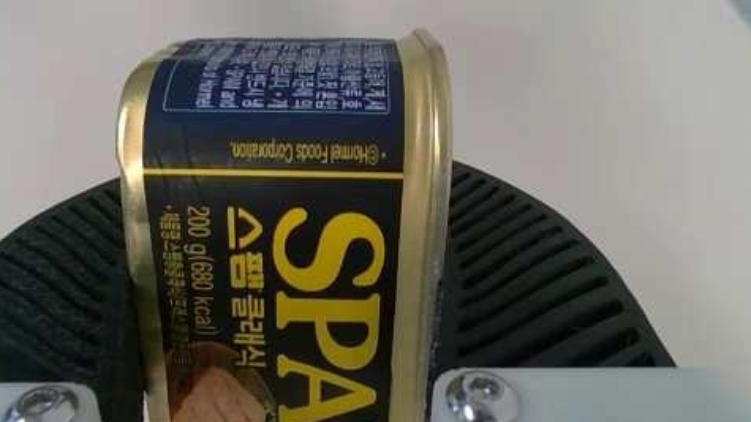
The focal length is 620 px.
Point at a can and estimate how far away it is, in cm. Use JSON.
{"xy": [277, 286], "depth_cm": 9.2}
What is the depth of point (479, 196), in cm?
10.5
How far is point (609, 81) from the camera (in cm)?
32.9
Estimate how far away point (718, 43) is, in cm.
34.2
